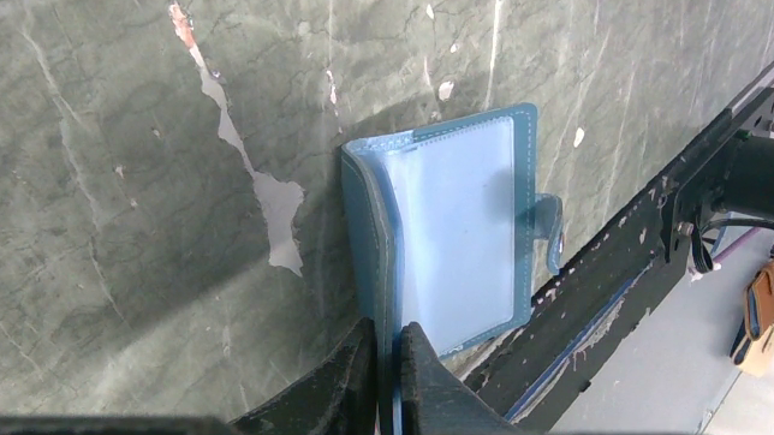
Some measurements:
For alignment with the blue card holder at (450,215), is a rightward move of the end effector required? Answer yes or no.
yes
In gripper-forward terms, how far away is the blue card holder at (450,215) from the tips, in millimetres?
about 61 mm
